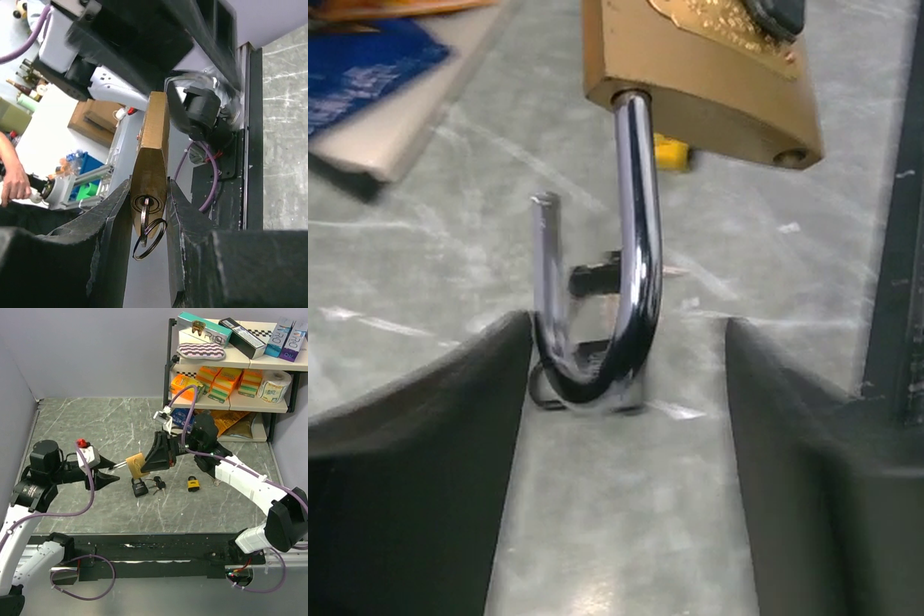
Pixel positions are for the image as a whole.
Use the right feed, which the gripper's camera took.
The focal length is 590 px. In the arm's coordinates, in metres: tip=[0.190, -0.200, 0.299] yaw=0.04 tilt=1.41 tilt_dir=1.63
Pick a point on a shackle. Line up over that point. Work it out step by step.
Shackle: at (624, 272)
Going straight down, the gripper lands at: (684, 498)
Error right in the image ≈ 0.006 m (measured in the arm's xy plane; from this camera angle, the point appears left of the landing spot)
Error up in the image ≈ -0.007 m (measured in the arm's xy plane; from this camera angle, the point appears above the landing spot)
Image right, in the arm's axes = (cos(yaw), sin(yaw)) = (cos(0.04), sin(0.04)) = (0.999, 0.040)
Image up, in the arm's axes = (-sin(yaw), cos(yaw)) = (-0.040, 0.999)
Move = error right * image right + error up * image up = 0.006 * (0.999, 0.040) + (-0.007) * (-0.040, 0.999) = (0.006, -0.007) m
Goal = tip + move = (0.190, -0.200) + (0.006, -0.007) = (0.196, -0.207) m
Length of the move = sqrt(0.006^2 + (-0.007)^2) = 0.009 m
Lined up before moving (within 0.02 m)? 0.009 < 0.02, so yes
